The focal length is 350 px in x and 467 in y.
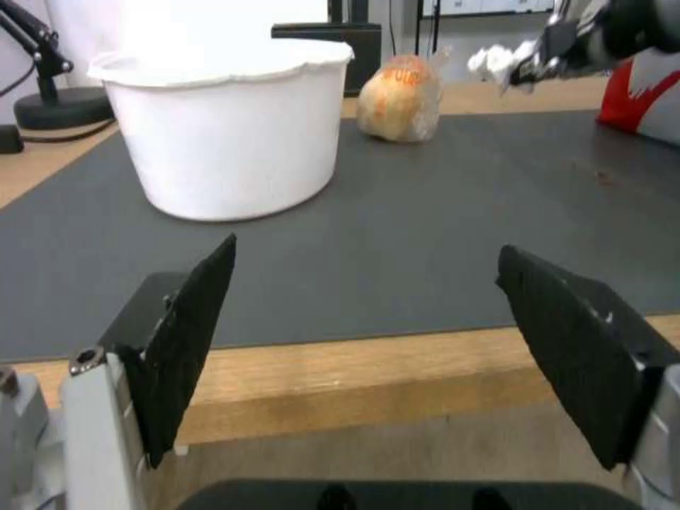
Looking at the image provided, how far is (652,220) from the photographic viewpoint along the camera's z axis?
0.282m

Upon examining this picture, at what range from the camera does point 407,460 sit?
3.407 ft

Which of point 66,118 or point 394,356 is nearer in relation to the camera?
point 394,356

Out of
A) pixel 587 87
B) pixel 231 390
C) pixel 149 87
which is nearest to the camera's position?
pixel 231 390

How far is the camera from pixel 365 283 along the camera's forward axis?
8.98 inches

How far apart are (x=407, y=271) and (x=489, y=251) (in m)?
0.067

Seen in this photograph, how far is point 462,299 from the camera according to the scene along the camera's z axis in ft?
0.706

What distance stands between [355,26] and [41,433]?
64.1cm

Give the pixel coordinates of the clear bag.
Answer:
(403,100)

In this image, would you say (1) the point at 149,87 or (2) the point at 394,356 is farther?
(1) the point at 149,87

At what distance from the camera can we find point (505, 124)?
495 millimetres

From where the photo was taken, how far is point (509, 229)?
0.277 meters

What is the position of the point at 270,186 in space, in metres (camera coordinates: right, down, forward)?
(-0.056, -0.044, 0.285)

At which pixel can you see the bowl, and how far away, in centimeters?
(227, 127), 25.0 centimeters

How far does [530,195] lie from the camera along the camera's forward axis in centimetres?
32.0

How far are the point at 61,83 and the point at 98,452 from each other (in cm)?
85.5

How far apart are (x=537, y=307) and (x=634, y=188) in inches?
12.55

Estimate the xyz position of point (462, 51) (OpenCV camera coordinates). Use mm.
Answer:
(1044, -1303, 2898)

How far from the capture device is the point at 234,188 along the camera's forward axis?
275mm
